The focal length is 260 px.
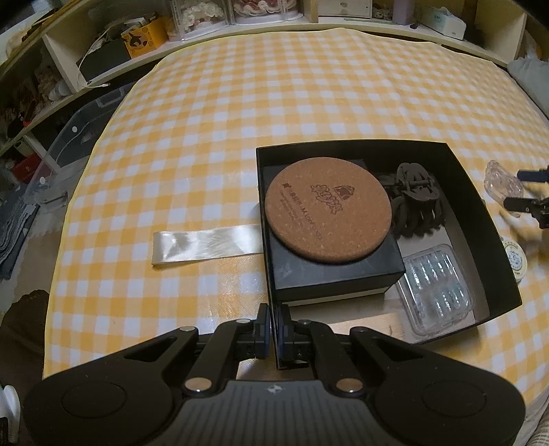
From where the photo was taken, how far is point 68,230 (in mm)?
258

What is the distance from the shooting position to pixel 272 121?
307mm

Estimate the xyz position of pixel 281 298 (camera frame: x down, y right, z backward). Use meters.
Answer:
(0.034, 0.006, -0.179)

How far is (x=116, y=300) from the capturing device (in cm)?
22.1

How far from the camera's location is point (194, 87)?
35.9cm

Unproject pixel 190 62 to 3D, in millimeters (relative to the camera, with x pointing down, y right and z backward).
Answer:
(-390, -170, -407)

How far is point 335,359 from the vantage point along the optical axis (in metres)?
0.071

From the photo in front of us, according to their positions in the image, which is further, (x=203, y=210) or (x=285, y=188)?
(x=203, y=210)

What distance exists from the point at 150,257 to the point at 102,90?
2.140 ft

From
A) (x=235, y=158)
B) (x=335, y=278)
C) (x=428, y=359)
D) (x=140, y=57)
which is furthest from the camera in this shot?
(x=140, y=57)

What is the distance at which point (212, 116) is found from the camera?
0.319 meters

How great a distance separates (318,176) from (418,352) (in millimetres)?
159

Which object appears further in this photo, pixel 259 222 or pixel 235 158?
pixel 235 158

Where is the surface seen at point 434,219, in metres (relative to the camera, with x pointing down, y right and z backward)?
(-0.031, 0.158, -0.212)

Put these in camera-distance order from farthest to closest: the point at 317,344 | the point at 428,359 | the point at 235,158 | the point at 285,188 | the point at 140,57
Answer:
the point at 140,57, the point at 235,158, the point at 285,188, the point at 317,344, the point at 428,359

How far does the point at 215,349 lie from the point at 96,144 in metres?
0.415

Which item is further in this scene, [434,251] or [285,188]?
[434,251]

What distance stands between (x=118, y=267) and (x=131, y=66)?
0.600 metres

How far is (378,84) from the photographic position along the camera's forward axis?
334 mm

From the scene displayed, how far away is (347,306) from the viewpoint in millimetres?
203

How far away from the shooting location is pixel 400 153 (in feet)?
0.692

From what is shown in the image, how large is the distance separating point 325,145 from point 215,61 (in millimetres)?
376

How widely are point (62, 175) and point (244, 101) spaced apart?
1.871 ft
